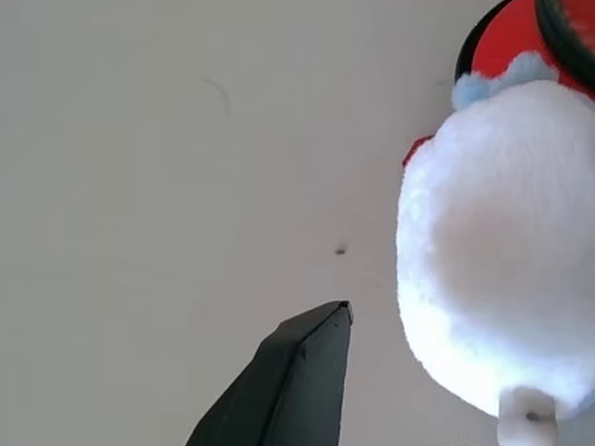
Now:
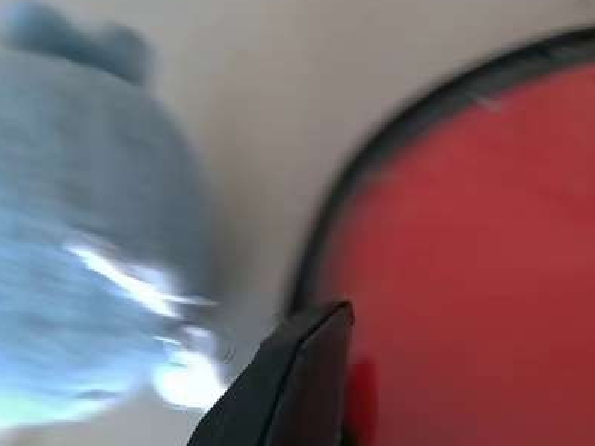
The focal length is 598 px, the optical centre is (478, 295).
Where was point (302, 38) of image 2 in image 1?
out of view
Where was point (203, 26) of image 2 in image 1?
out of view
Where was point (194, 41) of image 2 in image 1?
out of view
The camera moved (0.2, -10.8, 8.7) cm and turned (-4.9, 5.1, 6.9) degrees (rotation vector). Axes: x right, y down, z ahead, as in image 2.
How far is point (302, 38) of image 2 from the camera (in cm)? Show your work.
In image 1: out of view, so can't triangulate
Estimated depth ≈ 21.9 cm
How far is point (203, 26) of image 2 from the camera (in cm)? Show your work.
In image 1: out of view, so can't triangulate
Estimated depth ≈ 22.6 cm
